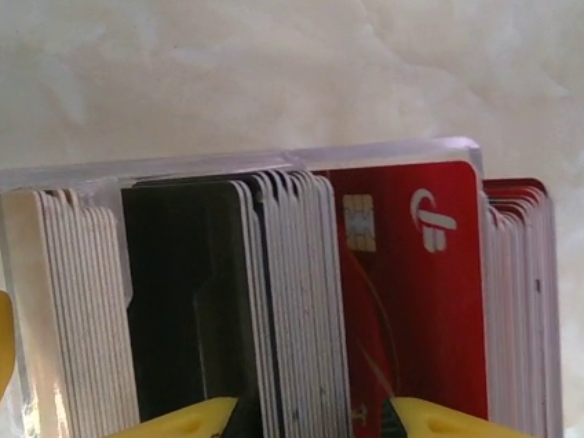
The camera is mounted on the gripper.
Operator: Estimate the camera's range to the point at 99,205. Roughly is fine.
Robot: 93 mm
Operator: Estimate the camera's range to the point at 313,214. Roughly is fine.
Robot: 89 mm
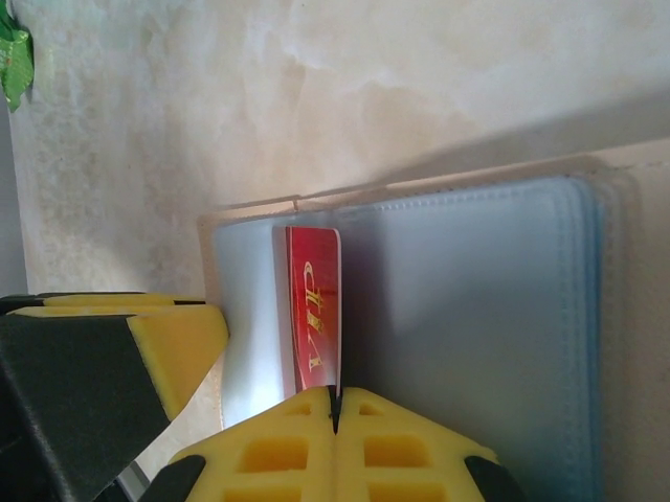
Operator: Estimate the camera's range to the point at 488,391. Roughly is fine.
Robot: 88 mm
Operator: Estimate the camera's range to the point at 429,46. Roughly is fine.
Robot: 91 mm
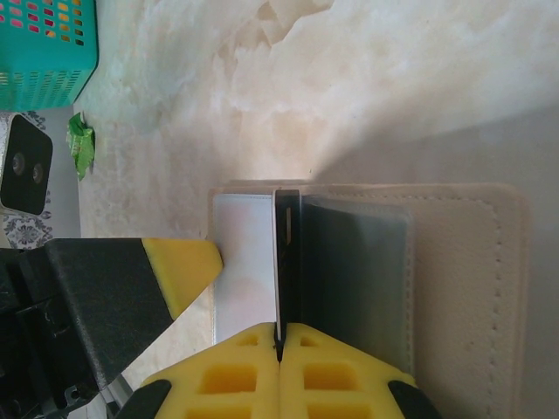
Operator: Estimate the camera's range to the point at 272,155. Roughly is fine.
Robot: 150 mm
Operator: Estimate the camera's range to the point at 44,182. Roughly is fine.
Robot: 174 mm
